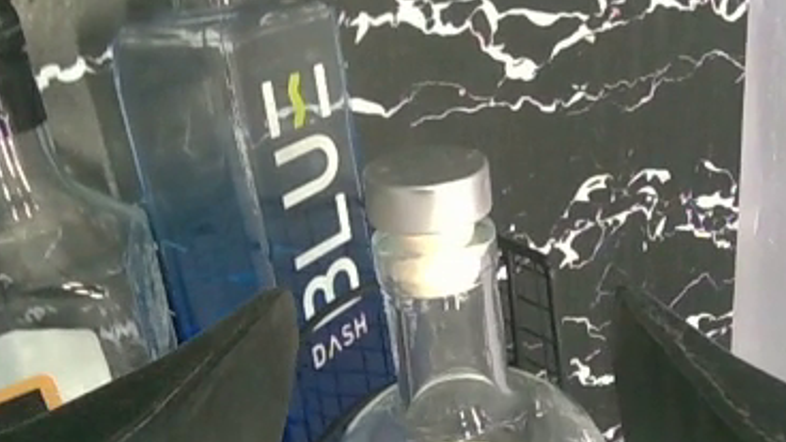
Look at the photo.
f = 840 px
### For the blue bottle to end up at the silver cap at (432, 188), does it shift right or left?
right

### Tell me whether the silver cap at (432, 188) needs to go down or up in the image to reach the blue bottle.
up

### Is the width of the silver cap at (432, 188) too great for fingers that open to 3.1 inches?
Nope

